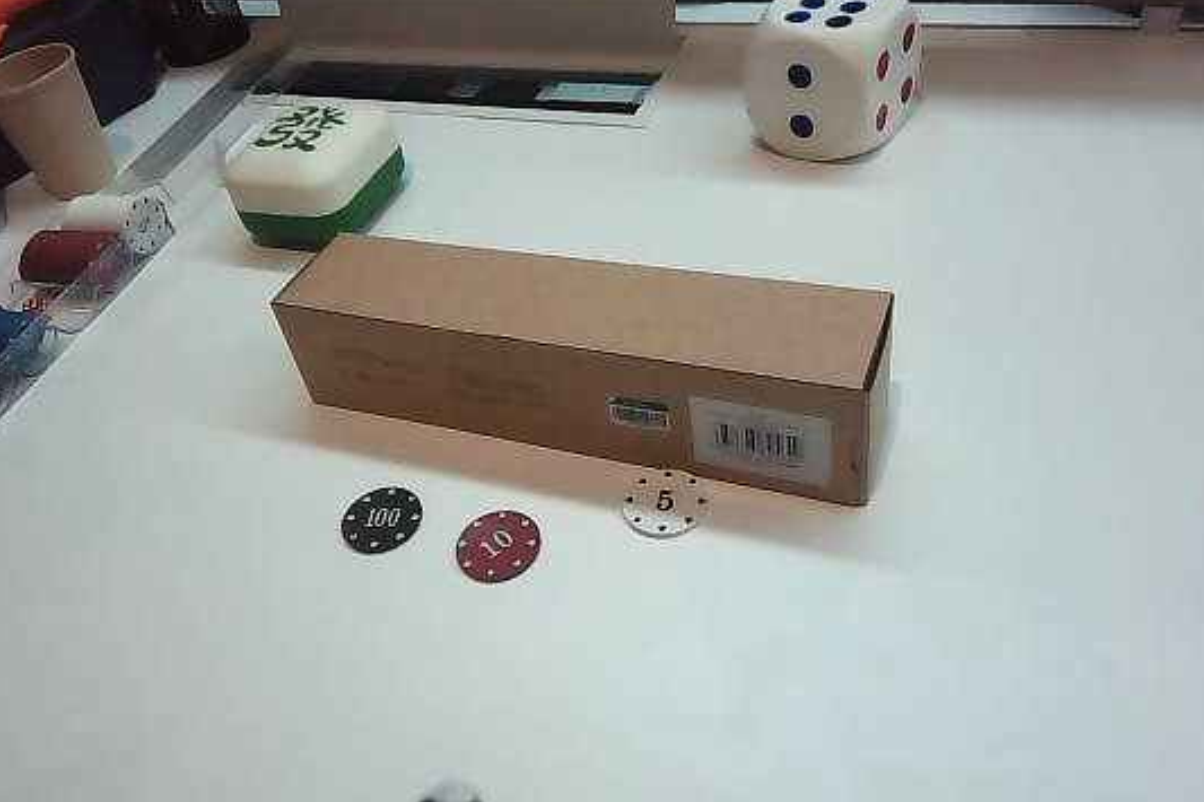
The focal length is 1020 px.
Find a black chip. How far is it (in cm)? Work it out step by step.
Location: (380, 520)
Edge pixels: (342, 520), (419, 520)
Size in the image = 419 − 342 = 77 px
True size ≈ 3.8 cm
Distance = focal length × true size / size in the image = 1020 × 3.8 / 77 = 50.3 cm
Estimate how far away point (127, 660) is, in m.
0.451
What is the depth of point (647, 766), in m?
0.372
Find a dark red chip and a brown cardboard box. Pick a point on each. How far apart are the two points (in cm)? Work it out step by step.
Dark red chip: at (500, 543), depth ≈ 45.8 cm
Brown cardboard box: at (751, 382), depth ≈ 41.8 cm
Difference across the image ≈ 12.6 cm
Depth difference = 45.8 − 41.8 = 4.0 cm
Straight-line distance = √(difference across the image² + depth difference²) = √(12.6² + 4.0²) = 13.2 cm
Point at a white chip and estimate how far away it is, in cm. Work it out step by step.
Location: (665, 502)
Edge pixels: (624, 503), (708, 503)
Size in the image = 708 − 624 = 84 px
True size ≈ 3.7 cm
Distance = focal length × true size / size in the image = 1020 × 3.7 / 84 = 44.9 cm
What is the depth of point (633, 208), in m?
0.637
